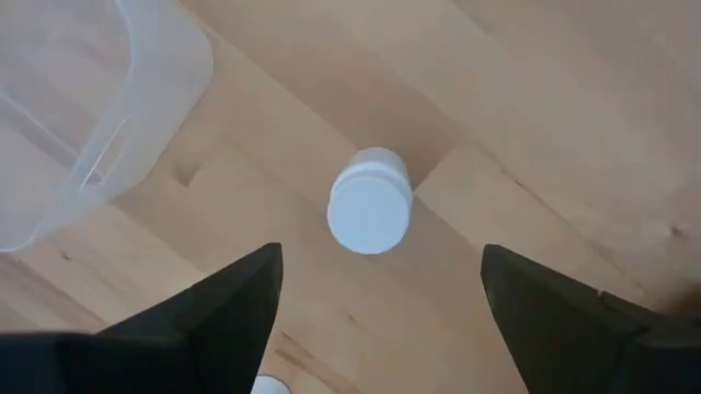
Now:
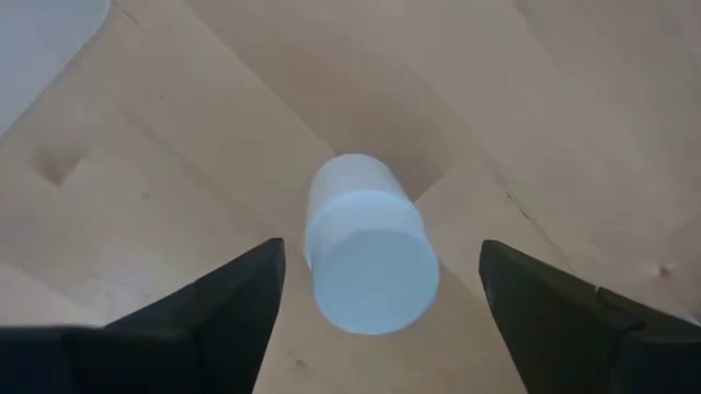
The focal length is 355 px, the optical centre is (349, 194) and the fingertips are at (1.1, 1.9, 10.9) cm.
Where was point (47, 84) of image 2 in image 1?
[180, 123]
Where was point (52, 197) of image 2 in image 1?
[183, 196]
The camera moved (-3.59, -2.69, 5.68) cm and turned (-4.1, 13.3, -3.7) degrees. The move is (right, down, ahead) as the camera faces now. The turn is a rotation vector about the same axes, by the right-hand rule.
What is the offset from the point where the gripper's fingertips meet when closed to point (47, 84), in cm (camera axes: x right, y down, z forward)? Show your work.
In image 1: (180, 123)
Lens distortion: small, but there's too little parallax to triangulate reliably
Estimated depth ≈ 14.6 cm
Right of the camera ≈ -12.6 cm
Down from the camera ≈ -4.6 cm
Offset = (right, down, depth) - fingertips = (-12.6, -4.6, 14.6) - (1.1, 1.9, 10.9) = (-13.7, -6.5, 3.7) cm
Between the fingers? no
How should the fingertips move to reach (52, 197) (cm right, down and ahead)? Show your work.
In image 1: (183, 196)
Lens distortion: small
Corrected for the turn = (183, 196) rotated by (4.1, -13.3, 3.7) degrees = (68, 153)
Shift in y = 153 - 197 = -44 px
Pixels from centre = 153 - 194 = -41 px
Depth = (focal length × move down - pixels from centre × move ahead) / shift = (355 × (-2.69) - (-41) × 5.68) / (-44) = (-954.95 - (-232.88)) / (-44) = -722.07 / (-44) = 16.4 cm
Right of the camera ≈ -13.9 cm
Down from the camera ≈ 0.2 cm
Offset = (right, down, depth) - fingertips = (-13.9, 0.2, 16.4) - (1.1, 1.9, 10.9) = (-15.0, -1.7, 5.5) cm
Between the fingers? no
